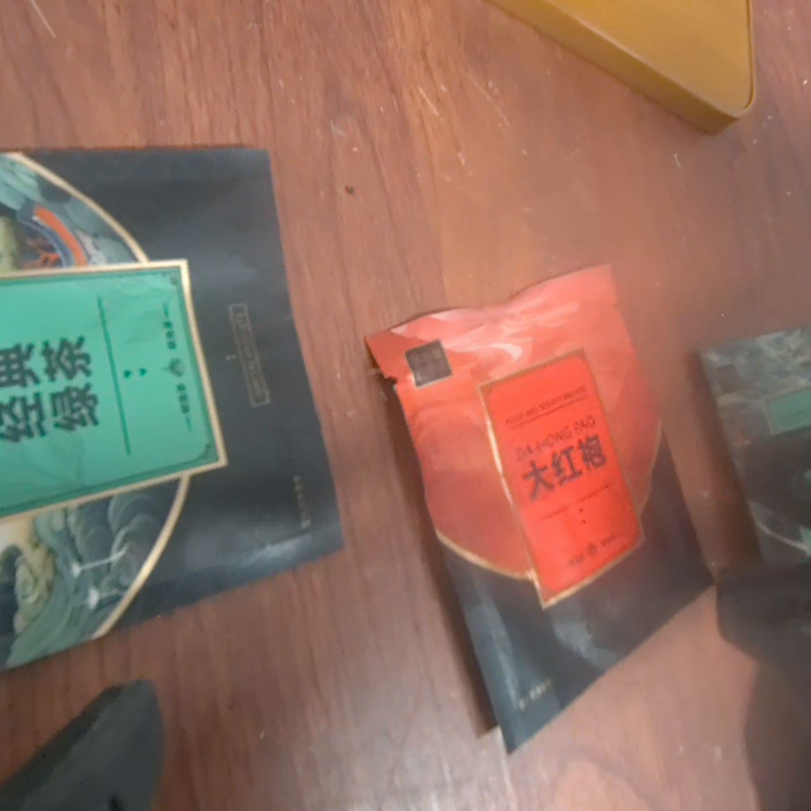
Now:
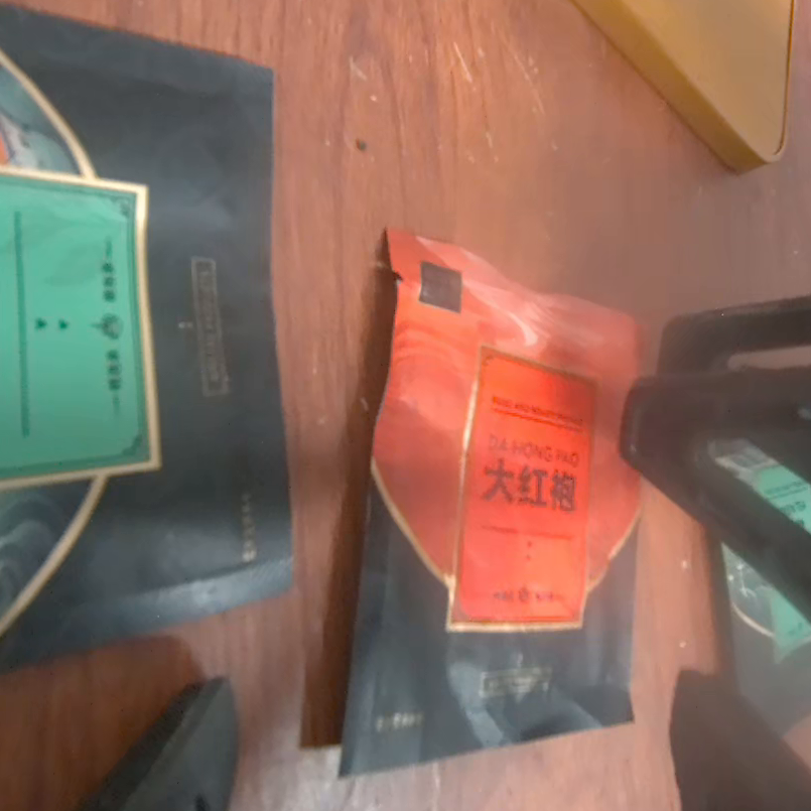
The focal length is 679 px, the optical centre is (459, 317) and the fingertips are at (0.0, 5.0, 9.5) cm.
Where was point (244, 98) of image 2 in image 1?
[248, 176]
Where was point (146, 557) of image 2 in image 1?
[228, 532]
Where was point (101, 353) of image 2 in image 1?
[172, 387]
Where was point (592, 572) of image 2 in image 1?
[639, 497]
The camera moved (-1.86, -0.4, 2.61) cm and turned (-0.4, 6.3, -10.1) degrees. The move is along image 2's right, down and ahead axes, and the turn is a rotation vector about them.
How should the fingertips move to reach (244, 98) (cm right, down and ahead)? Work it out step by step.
Same point in image 1: (248, 176)
Lens distortion: small
Corrected for the turn = (248, 176) rotated by (0.4, -6.3, 10.1) degrees = (193, 122)
Parallax in x = 193 - 244 = -51 px
Pixels from centre = 193 - 459 = -266 px
Depth = (focal length * move right - pixels from centre * move ahead) / parallax = (679 * (-1.86) - (-266) * 2.61) / (-51) = (-1262.94 - (-694.26)) / (-51) = -568.68 / (-51) = 11.2 cm
Right of the camera ≈ -3.5 cm
Down from the camera ≈ -3.4 cm
Offset = (right, down, depth) - fingertips = (-3.5, -3.4, 11.2) - (0.0, 5.0, 9.5) = (-3.5, -8.4, 1.7) cm
Between the fingers? no
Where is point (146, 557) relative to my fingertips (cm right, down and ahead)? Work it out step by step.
Same point in image 1: (228, 532)
Lens distortion: small
Corrected for the turn = (228, 532) rotated by (0.4, -6.3, 10.1) degrees = (106, 484)
Parallax in y = 484 - 557 = -73 px
Pixels from centre = 484 - 317 = 167 px
Depth = (focal length * move down - pixels from centre * move ahead) / parallax = (679 * (-0.4) - 167 * 2.61) / (-73) = (-271.6 - 435.87) / (-73) = -707.47 / (-73) = 9.7 cm
Right of the camera ≈ -4.5 cm
Down from the camera ≈ 3.2 cm
Offset = (right, down, depth) - fingertips = (-4.5, 3.2, 9.7) - (0.0, 5.0, 9.5) = (-4.5, -1.8, 0.2) cm
Between the fingers? maybe
